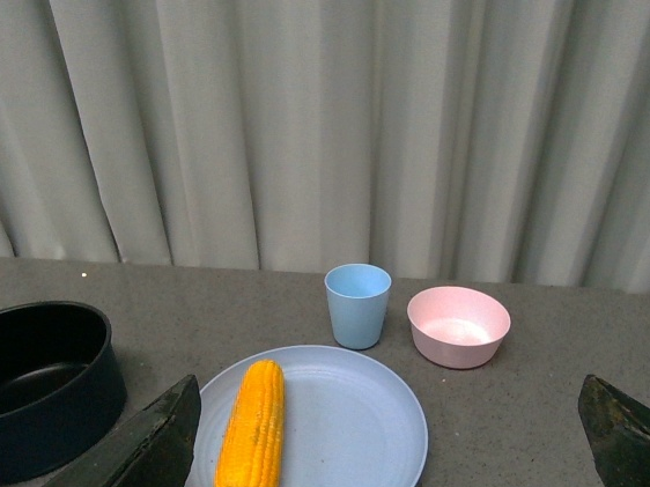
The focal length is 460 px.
Along the gripper's forward direction, how far do the fingertips have left to the pot at pixel <79, 392>? Use m. Return JSON. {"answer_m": 0.221}
Along the gripper's forward direction, how far do the fingertips have left to the corn at pixel <248, 467>? Use m. Return JSON. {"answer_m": 0.161}
Along the gripper's forward direction, how far do the fingertips have left to the plate at pixel <356, 427>? Use m. Return JSON. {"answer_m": 0.242}
To get my fingers lined up with the corn at pixel <248, 467>, which way and how far do I move sideways? Use m. Return JSON. Use signs: + is right. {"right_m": -0.082}
I'm aiming for the pot at pixel <79, 392>: left or right from here? Return JSON. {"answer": "left"}
